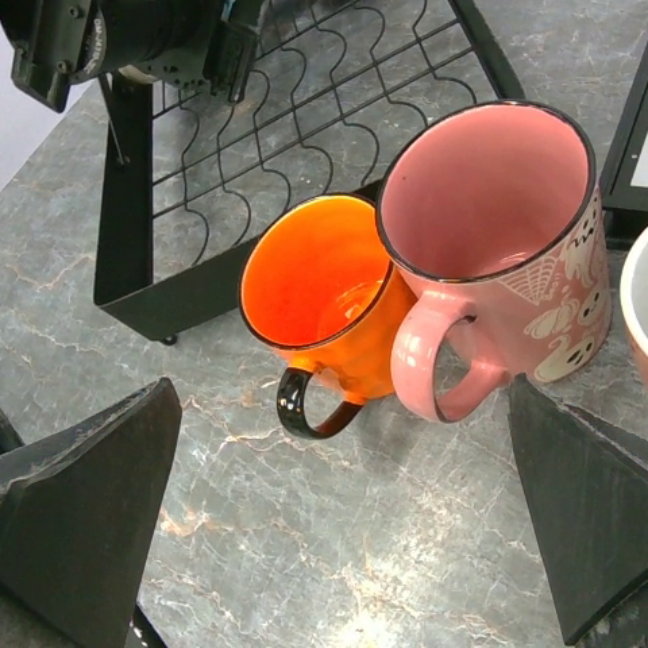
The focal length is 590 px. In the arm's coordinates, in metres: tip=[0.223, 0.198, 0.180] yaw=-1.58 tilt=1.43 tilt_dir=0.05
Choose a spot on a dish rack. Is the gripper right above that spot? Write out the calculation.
Dish rack: pixel (373, 66)
Spot straight below the gripper: (488, 520)
Gap right in the picture ≈ -0.040 m
Gap up in the picture ≈ 0.329 m
Picture right, in the arm's axes = (cos(yaw), sin(yaw)) = (cos(-1.58), sin(-1.58)) = (-0.009, -1.000)
Picture up, in the arm's axes = (-sin(yaw), cos(yaw)) = (1.000, -0.009)
Move = gap right × picture right + gap up × picture up = -0.040 × (-0.009, -1.000) + 0.329 × (1.000, -0.009) = (0.329, 0.037) m
Goal = tip + move = (0.223, 0.198) + (0.329, 0.037) = (0.552, 0.235) m
Length of the move = √(0.329² + 0.037²) = 0.331 m
Lined up (within 0.02 m)? 0.331 ≥ 0.02, so no
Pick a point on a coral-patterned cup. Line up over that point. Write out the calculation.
Coral-patterned cup: pixel (488, 219)
Spot straight below the gripper: (488, 520)
Gap right in the picture ≈ 0.029 m
Gap up in the picture ≈ 0.132 m
Picture right, in the arm's axes = (cos(yaw), sin(yaw)) = (cos(-1.58), sin(-1.58)) = (-0.009, -1.000)
Picture up, in the arm's axes = (-sin(yaw), cos(yaw)) = (1.000, -0.009)
Move = gap right × picture right + gap up × picture up = 0.029 × (-0.009, -1.000) + 0.132 × (1.000, -0.009) = (0.132, -0.030) m
Goal = tip + move = (0.223, 0.198) + (0.132, -0.030) = (0.355, 0.168) m
Length of the move = √(0.132² + (-0.030)²) = 0.135 m
Lined up already (within 0.02 m)? 0.135 ≥ 0.02, so no
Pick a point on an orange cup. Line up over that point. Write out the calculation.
Orange cup: pixel (324, 293)
Spot straight below the gripper: (488, 520)
Gap right in the picture ≈ -0.072 m
Gap up in the picture ≈ 0.128 m
Picture right, in the arm's axes = (cos(yaw), sin(yaw)) = (cos(-1.58), sin(-1.58)) = (-0.009, -1.000)
Picture up, in the arm's axes = (-sin(yaw), cos(yaw)) = (1.000, -0.009)
Move = gap right × picture right + gap up × picture up = -0.072 × (-0.009, -1.000) + 0.128 × (1.000, -0.009) = (0.129, 0.071) m
Goal = tip + move = (0.223, 0.198) + (0.129, 0.071) = (0.352, 0.269) m
Length of the move = √(0.129² + 0.071²) = 0.147 m
Lined up already (within 0.02 m)? 0.147 ≥ 0.02, so no
